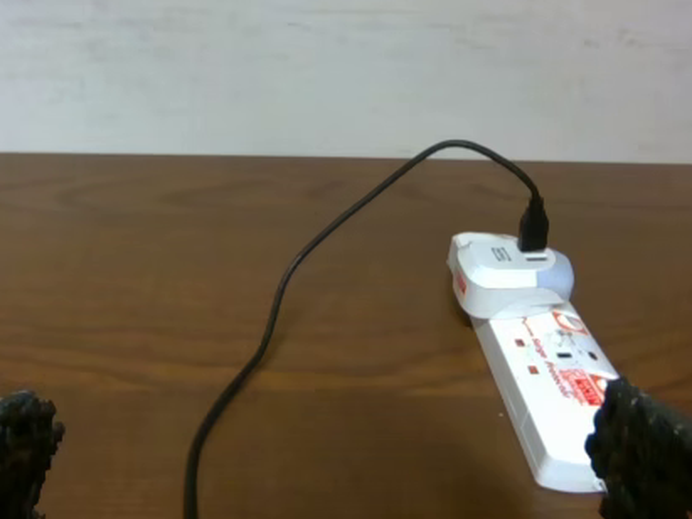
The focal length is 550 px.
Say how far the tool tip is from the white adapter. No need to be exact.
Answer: The white adapter is 9 inches away.
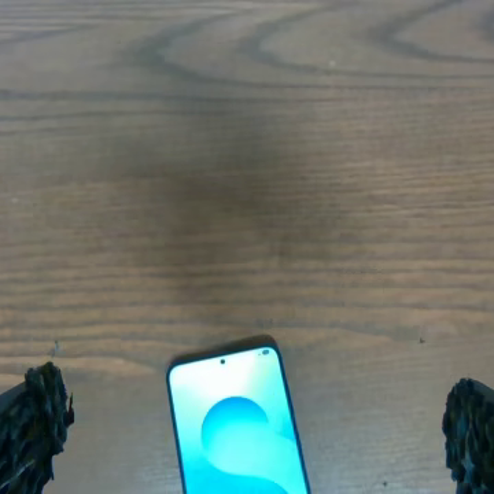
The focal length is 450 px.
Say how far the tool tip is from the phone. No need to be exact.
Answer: The phone is 8 inches away.
